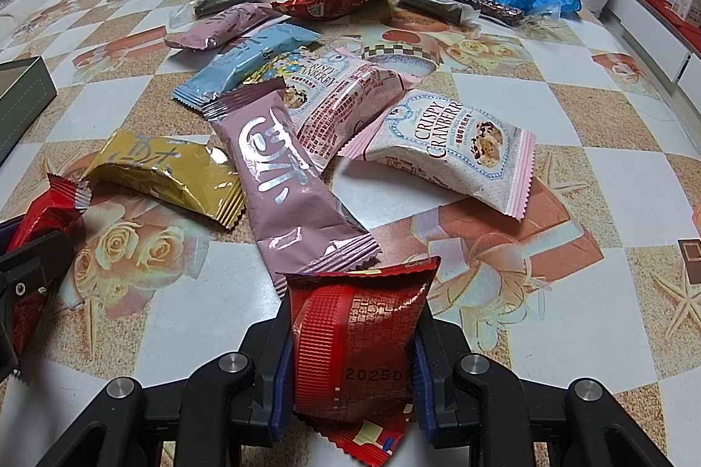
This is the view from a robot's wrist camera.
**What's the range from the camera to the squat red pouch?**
3.4 inches

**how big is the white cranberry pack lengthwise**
2.8 inches

